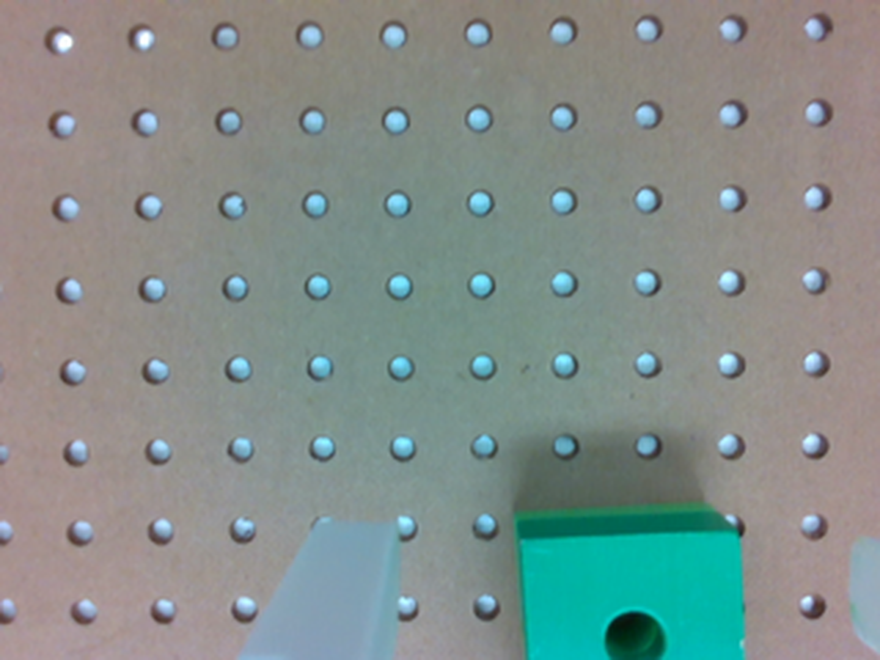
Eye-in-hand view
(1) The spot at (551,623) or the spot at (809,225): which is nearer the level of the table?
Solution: The spot at (809,225)
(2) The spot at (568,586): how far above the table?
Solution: 31 millimetres
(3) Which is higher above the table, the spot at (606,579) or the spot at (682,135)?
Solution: The spot at (606,579)
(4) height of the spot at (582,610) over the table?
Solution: 32 millimetres
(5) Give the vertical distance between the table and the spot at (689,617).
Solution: 32 millimetres
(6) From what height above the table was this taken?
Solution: 260 millimetres
